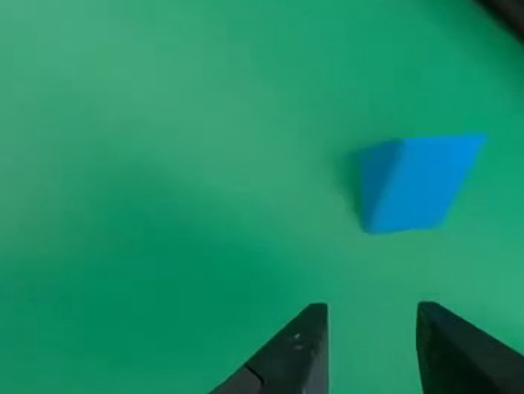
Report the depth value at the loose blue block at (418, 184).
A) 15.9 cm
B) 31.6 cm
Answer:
A
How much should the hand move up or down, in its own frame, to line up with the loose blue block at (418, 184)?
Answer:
1.9 cm up
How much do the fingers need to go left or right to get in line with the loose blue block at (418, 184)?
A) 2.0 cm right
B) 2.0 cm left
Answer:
A
